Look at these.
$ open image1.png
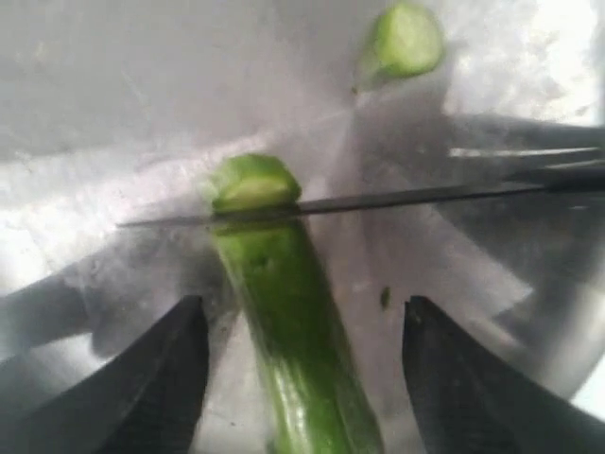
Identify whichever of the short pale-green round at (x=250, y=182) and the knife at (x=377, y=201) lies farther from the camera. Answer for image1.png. The knife
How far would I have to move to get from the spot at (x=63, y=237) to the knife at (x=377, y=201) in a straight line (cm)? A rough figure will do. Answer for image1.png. 9 centimeters
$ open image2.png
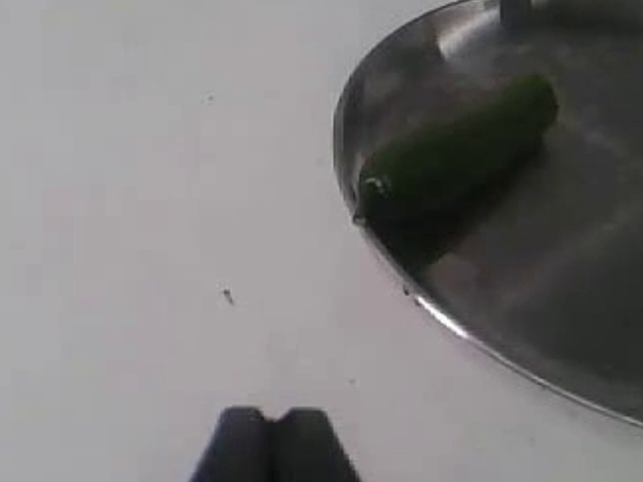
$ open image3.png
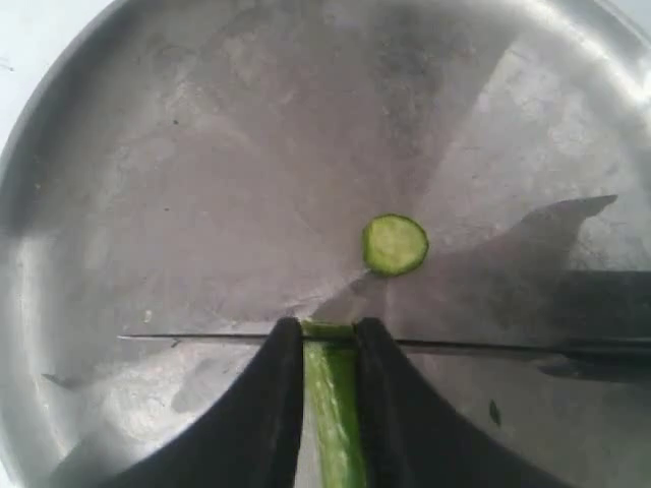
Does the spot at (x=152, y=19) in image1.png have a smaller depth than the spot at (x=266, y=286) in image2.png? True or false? True
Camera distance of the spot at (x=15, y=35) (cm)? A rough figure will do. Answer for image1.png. 11 centimeters
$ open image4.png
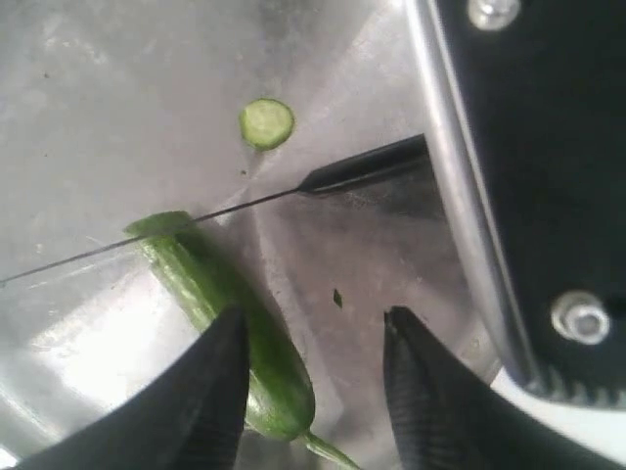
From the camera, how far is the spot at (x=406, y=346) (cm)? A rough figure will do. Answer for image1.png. 13 centimeters
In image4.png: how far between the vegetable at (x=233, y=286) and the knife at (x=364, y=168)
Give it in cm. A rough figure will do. 8 centimeters
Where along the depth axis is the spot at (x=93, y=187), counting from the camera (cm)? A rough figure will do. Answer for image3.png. 17 centimeters
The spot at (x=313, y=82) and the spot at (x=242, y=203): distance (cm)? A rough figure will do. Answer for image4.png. 6 centimeters
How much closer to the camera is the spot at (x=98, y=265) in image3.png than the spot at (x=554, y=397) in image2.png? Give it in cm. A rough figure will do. 13 centimeters
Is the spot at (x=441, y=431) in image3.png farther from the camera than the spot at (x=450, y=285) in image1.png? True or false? False
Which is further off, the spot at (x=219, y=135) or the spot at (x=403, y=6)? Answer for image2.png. The spot at (x=403, y=6)
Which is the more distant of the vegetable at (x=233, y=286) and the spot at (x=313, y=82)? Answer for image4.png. The spot at (x=313, y=82)
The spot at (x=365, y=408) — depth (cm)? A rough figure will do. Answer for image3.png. 10 centimeters
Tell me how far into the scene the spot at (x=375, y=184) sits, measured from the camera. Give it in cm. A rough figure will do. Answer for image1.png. 15 centimeters
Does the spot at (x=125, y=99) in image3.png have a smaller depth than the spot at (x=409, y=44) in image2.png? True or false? True
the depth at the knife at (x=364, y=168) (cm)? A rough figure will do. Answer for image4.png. 21 centimeters
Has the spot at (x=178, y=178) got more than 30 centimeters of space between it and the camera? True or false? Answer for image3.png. False
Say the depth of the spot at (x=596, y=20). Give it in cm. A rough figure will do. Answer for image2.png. 45 centimeters
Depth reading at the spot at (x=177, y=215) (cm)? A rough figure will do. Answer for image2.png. 35 centimeters
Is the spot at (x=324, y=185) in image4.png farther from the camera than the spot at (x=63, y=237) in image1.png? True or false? True
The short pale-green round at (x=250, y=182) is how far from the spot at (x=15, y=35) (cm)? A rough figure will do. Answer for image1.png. 7 centimeters
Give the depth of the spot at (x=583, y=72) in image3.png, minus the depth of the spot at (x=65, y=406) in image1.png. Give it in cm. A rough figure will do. 12 centimeters
